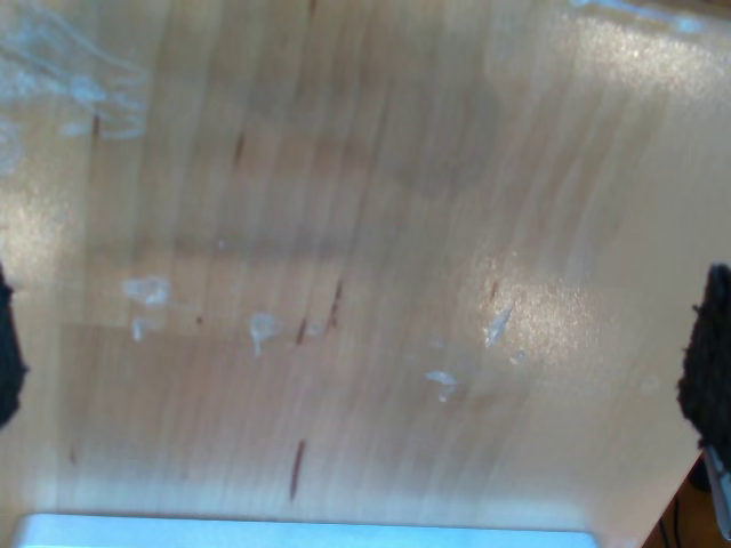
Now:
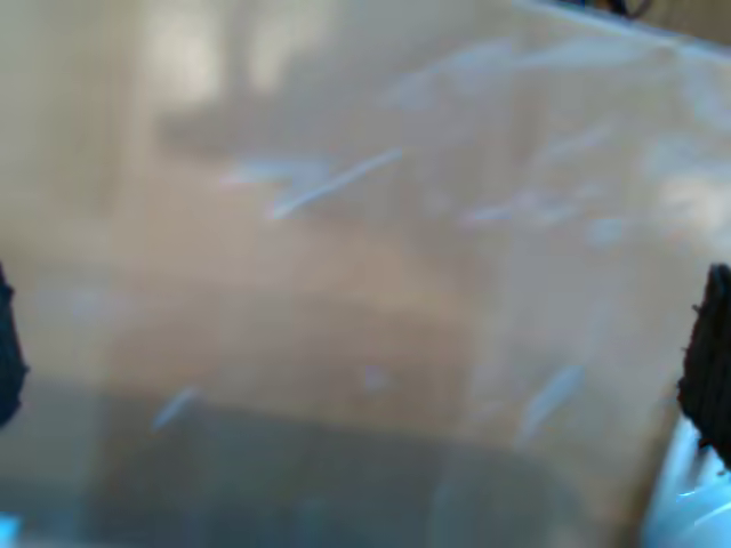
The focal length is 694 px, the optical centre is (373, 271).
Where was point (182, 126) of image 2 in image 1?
out of view
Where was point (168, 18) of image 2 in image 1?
out of view
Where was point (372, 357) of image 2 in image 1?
out of view
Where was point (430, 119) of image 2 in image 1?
out of view
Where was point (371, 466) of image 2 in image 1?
out of view
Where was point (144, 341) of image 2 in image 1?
out of view
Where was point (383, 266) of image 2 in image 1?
out of view
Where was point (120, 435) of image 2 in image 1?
out of view
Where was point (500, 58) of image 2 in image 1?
out of view
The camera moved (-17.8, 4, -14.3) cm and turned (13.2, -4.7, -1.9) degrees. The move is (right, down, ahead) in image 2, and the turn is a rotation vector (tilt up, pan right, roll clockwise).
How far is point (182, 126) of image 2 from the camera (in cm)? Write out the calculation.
In image 1: out of view, so can't triangulate
Estimated depth ≈ 25.8 cm
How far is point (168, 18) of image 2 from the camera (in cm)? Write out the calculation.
In image 1: out of view, so can't triangulate
Estimated depth ≈ 24.8 cm
